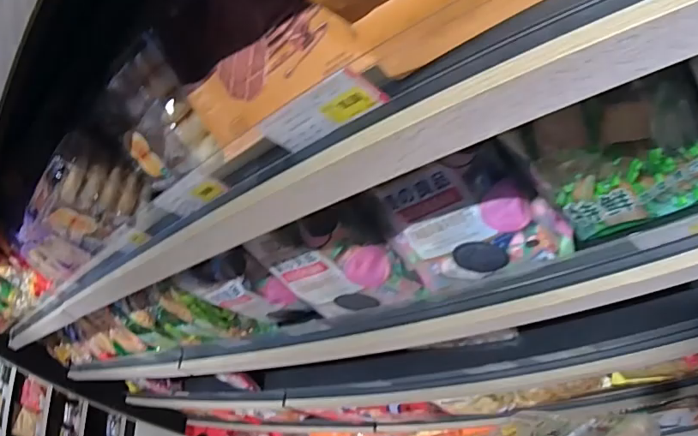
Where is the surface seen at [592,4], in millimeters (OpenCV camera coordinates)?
(120, -110, 232)

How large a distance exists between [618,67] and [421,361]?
0.74m

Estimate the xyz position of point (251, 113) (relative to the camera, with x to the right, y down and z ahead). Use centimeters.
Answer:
(-7.6, -7.5, 38.9)

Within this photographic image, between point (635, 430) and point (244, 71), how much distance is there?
1.599 feet

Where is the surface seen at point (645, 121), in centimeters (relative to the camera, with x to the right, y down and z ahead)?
(21.8, -7.1, 34.2)

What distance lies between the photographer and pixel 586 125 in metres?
0.36

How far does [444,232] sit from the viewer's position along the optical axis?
478 millimetres

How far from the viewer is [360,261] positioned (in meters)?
0.56

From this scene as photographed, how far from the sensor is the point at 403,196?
0.47m

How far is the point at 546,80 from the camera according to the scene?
0.805ft

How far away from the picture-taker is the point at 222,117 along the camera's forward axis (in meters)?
0.41

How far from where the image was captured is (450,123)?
28.6cm

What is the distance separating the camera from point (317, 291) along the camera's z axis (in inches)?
23.71

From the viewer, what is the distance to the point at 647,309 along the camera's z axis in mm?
649
